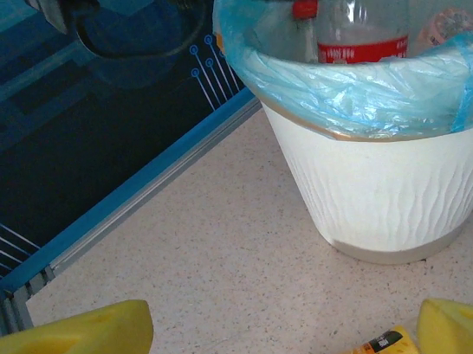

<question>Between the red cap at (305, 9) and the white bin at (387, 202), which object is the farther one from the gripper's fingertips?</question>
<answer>the red cap</answer>
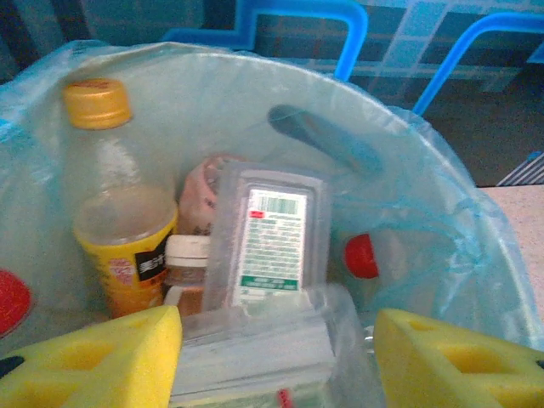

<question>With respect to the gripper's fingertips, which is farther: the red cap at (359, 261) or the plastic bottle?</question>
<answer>the plastic bottle</answer>
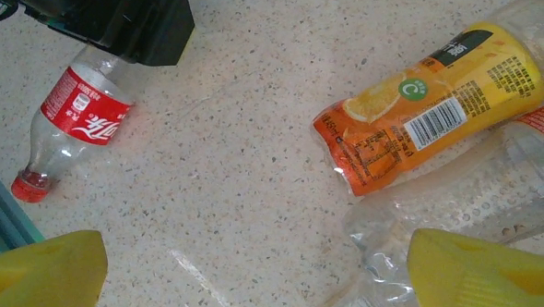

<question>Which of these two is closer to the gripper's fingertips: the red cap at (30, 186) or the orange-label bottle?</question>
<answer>the orange-label bottle</answer>
